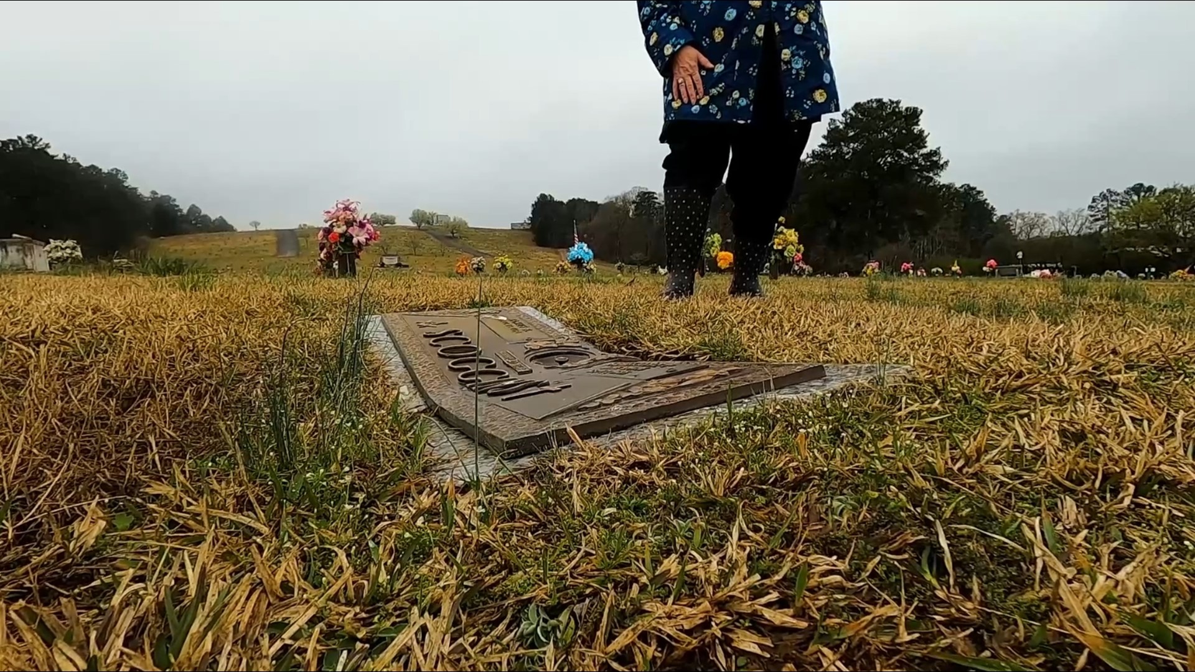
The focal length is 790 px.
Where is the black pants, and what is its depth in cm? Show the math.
Pixel: (744, 154)
Edge pixels: (736, 247), (770, 23)
Size in the image = sqrt((770 - 736)^2 + (247 - 23)^2) = 227 px
Real size: about 73.4 cm
Distance = focal length * real size / size in the image = 790 * 73.4 / 227 = 255.4 cm
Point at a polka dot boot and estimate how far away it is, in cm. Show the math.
Pixel: (684, 237)
Edge pixels: (679, 298), (687, 188)
Size in the image = sqrt((687 - 679)^2 + (298 - 188)^2) = 110 px
Real size: about 36.3 cm
Distance = focal length * real size / size in the image = 790 * 36.3 / 110 = 260.7 cm
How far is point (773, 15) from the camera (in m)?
2.360
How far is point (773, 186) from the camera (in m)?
2.577
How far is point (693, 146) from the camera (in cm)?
248.5
